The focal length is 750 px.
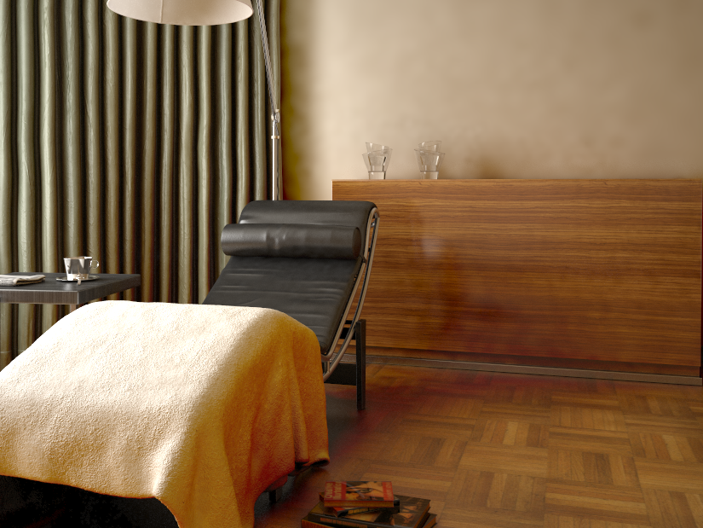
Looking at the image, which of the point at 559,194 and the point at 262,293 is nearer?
the point at 262,293

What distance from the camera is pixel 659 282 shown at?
3330mm

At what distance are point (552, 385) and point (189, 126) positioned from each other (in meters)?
2.13

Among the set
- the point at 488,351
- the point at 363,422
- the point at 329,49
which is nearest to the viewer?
the point at 363,422

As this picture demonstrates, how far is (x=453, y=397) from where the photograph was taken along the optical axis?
10.2ft

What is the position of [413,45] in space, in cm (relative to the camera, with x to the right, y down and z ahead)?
(33, -117, 396)

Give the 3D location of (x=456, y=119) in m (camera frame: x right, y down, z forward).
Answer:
(0.55, -0.76, 3.94)

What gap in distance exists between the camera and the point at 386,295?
3.67 meters

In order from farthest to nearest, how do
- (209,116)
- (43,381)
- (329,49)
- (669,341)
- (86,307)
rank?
1. (329,49)
2. (209,116)
3. (669,341)
4. (86,307)
5. (43,381)

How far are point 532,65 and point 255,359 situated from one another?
256cm

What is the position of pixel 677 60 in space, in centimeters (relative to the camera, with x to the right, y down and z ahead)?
(159, -99, 362)

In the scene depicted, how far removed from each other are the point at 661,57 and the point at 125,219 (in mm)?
2741

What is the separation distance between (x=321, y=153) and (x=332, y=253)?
4.42 ft

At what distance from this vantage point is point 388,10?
13.1 feet

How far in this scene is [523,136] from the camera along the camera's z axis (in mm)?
3849

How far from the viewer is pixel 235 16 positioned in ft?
8.14

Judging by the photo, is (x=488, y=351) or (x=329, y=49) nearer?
(x=488, y=351)

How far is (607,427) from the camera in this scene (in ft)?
9.01

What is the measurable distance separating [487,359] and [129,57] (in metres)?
2.24

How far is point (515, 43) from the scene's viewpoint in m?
3.82

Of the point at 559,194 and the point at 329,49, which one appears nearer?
the point at 559,194

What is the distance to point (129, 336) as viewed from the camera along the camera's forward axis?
196 cm

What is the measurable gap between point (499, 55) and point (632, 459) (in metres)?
2.21
